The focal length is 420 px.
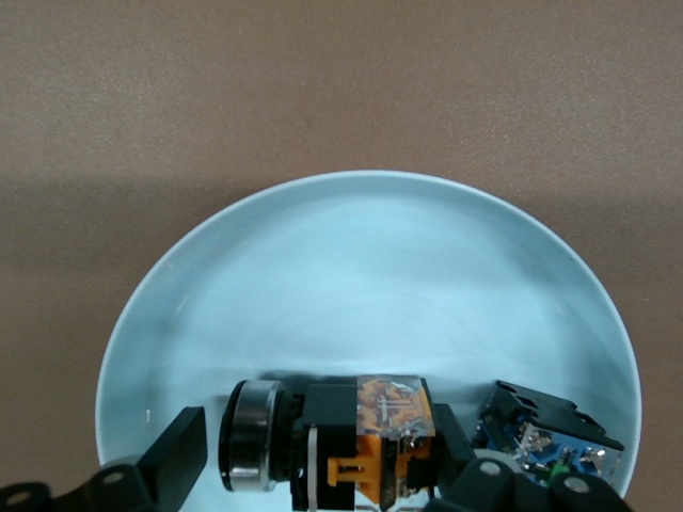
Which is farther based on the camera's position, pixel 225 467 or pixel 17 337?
pixel 17 337

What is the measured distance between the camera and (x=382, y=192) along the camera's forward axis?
13.3 cm

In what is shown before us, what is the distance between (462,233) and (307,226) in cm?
5.3

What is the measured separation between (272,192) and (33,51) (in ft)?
0.31

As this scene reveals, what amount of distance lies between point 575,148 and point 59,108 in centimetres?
17.5

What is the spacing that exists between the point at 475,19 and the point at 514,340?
0.361ft

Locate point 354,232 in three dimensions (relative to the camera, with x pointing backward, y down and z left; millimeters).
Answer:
(-142, -10, -3)

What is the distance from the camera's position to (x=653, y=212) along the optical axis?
0.14m

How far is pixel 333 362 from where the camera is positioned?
0.15 meters

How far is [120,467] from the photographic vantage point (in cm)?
10.9

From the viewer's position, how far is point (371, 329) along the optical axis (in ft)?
0.49

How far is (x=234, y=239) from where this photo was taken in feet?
0.45

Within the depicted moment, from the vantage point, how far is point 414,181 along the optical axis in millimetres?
124

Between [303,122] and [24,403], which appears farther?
[24,403]

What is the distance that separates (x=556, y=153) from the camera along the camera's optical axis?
0.14m

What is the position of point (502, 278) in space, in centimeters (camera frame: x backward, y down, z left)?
(-14.5, 0.6, -5.5)

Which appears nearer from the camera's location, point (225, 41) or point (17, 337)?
point (225, 41)

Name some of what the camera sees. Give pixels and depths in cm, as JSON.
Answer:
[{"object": "light blue plate", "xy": [363, 266], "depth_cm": 14.5}, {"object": "orange switch", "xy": [362, 441], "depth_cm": 12.2}, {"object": "blue-bodied switch", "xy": [546, 436], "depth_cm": 13.1}]
